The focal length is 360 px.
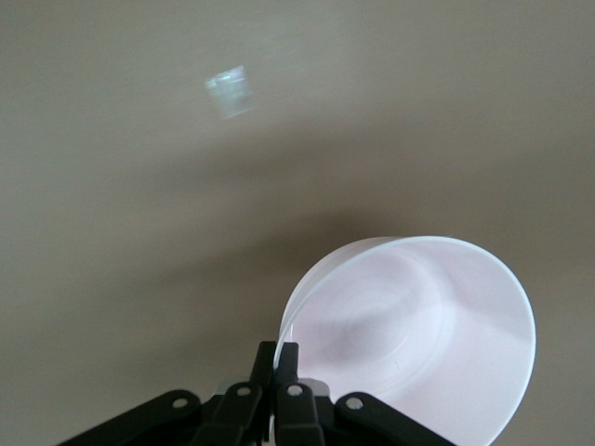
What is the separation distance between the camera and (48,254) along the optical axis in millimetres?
284

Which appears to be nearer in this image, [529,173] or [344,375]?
[344,375]

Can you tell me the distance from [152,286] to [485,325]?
24.8cm

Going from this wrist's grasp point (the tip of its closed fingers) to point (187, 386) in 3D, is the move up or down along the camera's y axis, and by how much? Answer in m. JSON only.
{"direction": "down", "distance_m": 0.088}

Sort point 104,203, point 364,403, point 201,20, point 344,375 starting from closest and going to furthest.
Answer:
point 364,403 → point 344,375 → point 201,20 → point 104,203

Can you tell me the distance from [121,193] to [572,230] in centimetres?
37.5

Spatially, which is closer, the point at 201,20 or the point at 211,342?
the point at 201,20

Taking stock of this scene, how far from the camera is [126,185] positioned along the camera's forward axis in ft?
0.888

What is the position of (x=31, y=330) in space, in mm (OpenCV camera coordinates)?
(-231, 89, 306)

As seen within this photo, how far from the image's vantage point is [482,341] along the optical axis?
0.189 m

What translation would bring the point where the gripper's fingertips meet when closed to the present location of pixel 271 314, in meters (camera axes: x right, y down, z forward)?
(-0.015, 0.014, 0.151)

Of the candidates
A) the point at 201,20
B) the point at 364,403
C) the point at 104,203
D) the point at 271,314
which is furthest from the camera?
the point at 271,314

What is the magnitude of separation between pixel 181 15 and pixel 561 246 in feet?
1.162

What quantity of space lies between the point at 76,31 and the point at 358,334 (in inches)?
10.49

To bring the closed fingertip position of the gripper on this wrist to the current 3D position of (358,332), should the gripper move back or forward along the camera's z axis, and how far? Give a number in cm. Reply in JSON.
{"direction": "forward", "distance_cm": 5.2}

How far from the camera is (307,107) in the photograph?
26.1 cm

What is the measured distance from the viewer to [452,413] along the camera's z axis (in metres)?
0.186

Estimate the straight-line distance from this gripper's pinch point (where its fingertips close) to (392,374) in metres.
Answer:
0.086

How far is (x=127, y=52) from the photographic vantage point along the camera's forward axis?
0.792 ft

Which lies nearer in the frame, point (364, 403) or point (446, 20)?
point (364, 403)

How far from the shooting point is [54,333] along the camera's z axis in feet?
1.012

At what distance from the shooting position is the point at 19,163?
10.24 inches

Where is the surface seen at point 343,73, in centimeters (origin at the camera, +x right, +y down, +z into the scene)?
(3.1, -10.9, 25.5)

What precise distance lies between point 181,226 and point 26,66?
147 millimetres

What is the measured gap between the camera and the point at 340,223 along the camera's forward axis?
293mm

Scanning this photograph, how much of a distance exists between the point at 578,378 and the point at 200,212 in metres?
0.408

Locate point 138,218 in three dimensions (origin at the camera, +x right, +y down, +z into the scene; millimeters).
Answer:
(-127, -6, 280)
